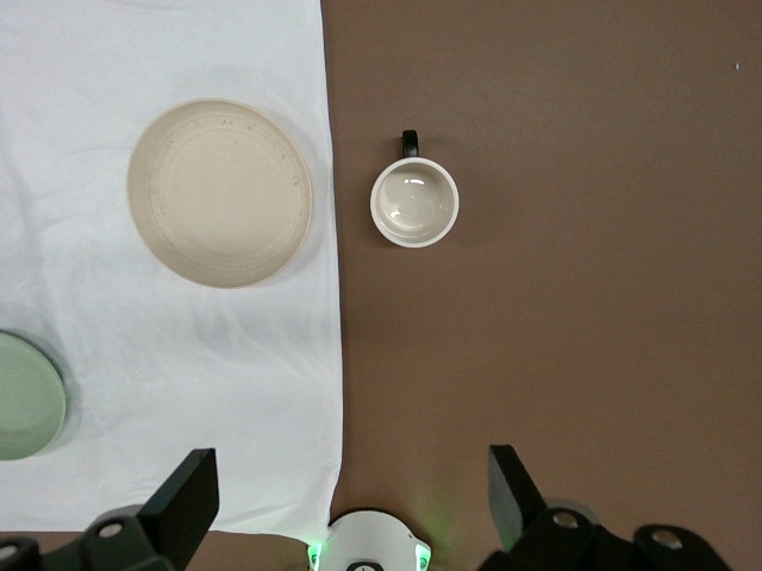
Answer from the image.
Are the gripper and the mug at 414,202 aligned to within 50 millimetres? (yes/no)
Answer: no
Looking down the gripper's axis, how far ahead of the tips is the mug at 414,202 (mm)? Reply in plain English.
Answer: Looking down the gripper's axis, the fingertips are behind the mug at 414,202 by 425 millimetres.
